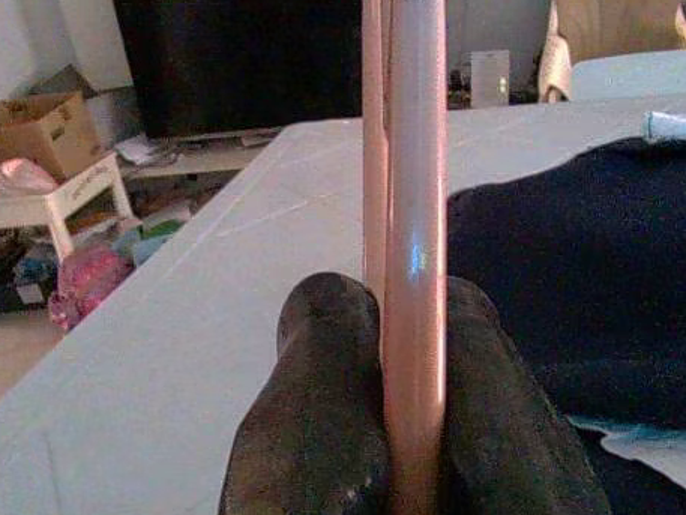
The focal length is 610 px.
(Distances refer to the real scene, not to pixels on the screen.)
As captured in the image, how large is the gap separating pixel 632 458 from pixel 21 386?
10.71 inches

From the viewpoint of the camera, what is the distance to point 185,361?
309mm

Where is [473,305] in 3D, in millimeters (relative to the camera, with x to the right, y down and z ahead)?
(17, 6, 81)

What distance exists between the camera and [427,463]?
0.06 metres

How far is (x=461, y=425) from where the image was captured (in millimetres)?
61

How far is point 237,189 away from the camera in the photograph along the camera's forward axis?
55.7 centimetres

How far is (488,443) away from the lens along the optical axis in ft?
0.19

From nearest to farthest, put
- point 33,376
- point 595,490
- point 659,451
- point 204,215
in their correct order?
1. point 595,490
2. point 659,451
3. point 33,376
4. point 204,215

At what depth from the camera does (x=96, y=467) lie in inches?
9.58

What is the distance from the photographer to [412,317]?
0.06 metres

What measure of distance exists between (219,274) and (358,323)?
13.21 inches

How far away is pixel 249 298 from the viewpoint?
0.36m

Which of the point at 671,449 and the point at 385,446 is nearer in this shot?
the point at 385,446

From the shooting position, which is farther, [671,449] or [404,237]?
[671,449]

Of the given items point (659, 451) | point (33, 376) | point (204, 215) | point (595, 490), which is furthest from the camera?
point (204, 215)

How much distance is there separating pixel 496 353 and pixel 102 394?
261mm

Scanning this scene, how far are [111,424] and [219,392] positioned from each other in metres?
0.05

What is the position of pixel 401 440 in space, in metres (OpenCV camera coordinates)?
(0.006, 0.019, 0.062)

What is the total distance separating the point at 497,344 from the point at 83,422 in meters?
0.25

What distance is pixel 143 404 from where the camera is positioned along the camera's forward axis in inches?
10.95

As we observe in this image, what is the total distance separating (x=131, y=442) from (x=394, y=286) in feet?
0.74

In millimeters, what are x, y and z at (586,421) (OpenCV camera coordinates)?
(91, 61, 227)

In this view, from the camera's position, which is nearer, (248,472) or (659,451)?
(248,472)
